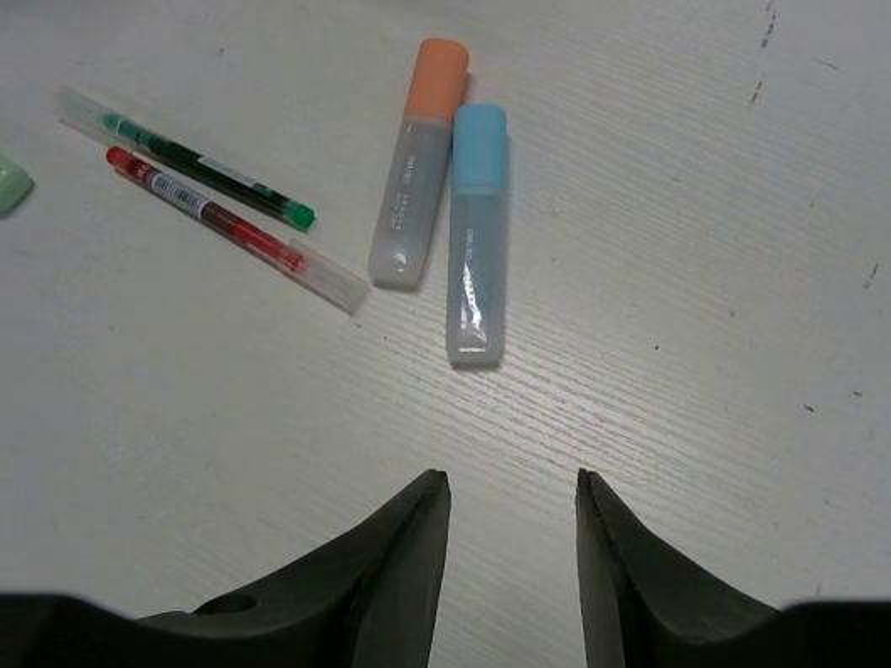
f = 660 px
Compared with the fingertips, the green pen at (98,121) sits off to the side by 8 inches left.
The approach depth from the fingertips to the green pen at (98,121) is about 9 inches.
Laterally, the orange-capped marker at (421,159) lies away from the gripper tips by 2 inches left.
The blue-capped marker at (480,143) sits 8 inches from the gripper's fingertips.
Taken left-right from the claw, the red pen at (309,268) is located 4 inches left.
